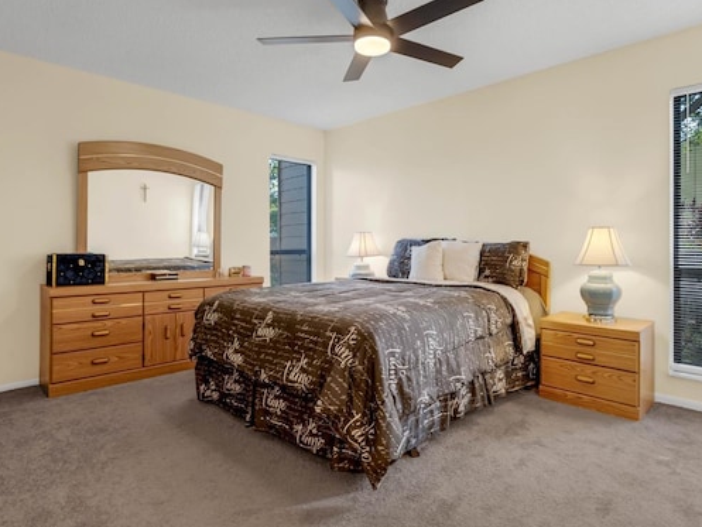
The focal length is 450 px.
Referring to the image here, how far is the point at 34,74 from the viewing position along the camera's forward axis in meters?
3.56

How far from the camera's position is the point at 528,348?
3.15 metres

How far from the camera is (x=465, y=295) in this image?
2913mm

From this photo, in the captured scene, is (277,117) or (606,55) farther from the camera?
(277,117)

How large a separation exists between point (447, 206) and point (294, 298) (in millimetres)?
2181

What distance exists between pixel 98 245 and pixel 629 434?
162 inches

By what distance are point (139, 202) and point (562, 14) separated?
3.65 metres

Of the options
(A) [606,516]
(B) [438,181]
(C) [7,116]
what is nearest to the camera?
(A) [606,516]

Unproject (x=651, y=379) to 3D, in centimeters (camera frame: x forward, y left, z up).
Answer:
(298, -206, -79)

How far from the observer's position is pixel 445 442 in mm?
2458

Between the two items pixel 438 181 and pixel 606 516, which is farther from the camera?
pixel 438 181

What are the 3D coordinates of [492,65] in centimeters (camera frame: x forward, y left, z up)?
(354, -115, 161)

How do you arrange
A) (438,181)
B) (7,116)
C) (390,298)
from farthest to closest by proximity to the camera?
(438,181) > (7,116) > (390,298)

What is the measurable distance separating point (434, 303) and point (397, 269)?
1554 millimetres

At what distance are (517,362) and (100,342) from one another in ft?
10.2

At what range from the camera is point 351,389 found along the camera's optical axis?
2033 millimetres

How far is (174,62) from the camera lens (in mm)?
3587

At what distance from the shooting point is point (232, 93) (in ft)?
14.0

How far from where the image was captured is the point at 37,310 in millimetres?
3659

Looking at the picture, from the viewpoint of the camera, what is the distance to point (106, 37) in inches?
125

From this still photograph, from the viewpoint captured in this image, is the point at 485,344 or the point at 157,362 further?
the point at 157,362

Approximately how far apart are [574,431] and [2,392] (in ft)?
13.0

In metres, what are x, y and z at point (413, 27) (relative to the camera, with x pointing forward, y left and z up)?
(2.36, -0.34, 1.27)
